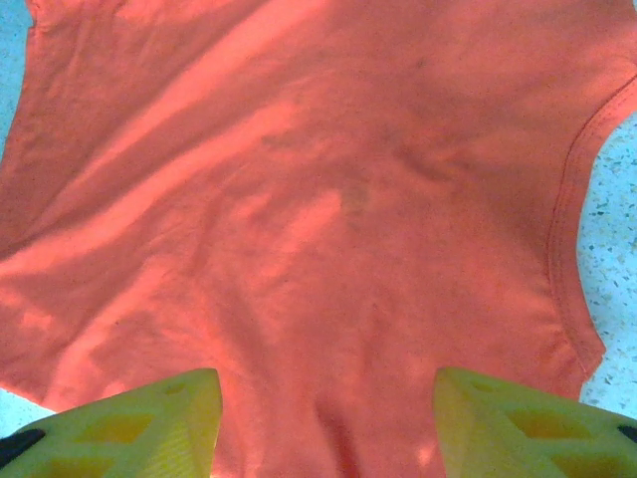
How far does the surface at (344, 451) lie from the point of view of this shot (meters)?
Approximately 0.244 meters.

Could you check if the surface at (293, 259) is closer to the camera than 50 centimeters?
Yes.

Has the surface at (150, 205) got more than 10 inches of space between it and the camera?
Yes.

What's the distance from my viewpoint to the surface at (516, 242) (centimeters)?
Approximately 23.0 centimeters.

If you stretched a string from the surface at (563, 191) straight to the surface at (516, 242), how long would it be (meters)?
Approximately 0.040 meters.

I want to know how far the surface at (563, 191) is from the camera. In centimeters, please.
Approximately 22.5 centimeters.

